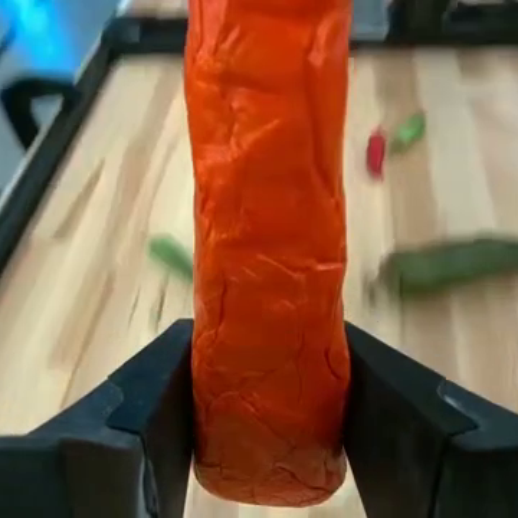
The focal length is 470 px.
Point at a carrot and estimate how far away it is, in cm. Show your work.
Pixel: (265, 55)
Edges: (195, 252), (343, 253)
Size in pixels = √((343 - 195)² + (253 - 252)²) = 148 px
True size ≈ 2.5 cm
Depth = focal length × true size / size in pixels = 470 × 2.5 / 148 = 7.9 cm
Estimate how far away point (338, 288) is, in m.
0.081
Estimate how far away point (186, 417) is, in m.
0.084
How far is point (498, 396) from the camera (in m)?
0.288
